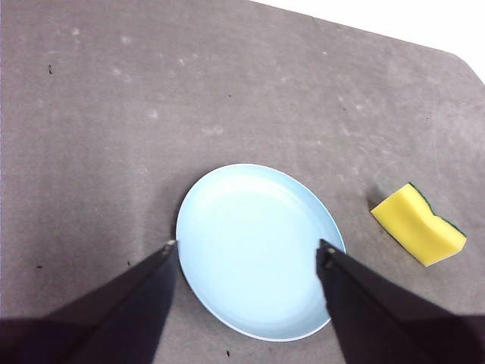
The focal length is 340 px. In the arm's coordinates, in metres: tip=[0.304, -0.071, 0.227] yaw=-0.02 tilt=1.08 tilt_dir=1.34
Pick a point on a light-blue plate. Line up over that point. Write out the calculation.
Light-blue plate: at (254, 251)
Spot straight below the gripper: below the picture
Gap right in the picture ≈ 0.089 m
Gap up in the picture ≈ 0.120 m
Picture right, in the arm's axes = (cos(yaw), sin(yaw)) = (cos(-0.02), sin(-0.02)) = (1.000, -0.020)
Picture up, in the arm's axes = (-sin(yaw), cos(yaw)) = (0.020, 1.000)
Move = gap right · picture right + gap up · picture up = 0.089 · (1.000, -0.020) + 0.120 · (0.020, 1.000) = (0.091, 0.118) m
Target = tip + move = (0.304, -0.071) + (0.091, 0.118) = (0.395, 0.047) m
Distance to move = √(0.091² + 0.118²) = 0.149 m
Lined up already (within 0.02 m)? 0.149 ≥ 0.02, so no
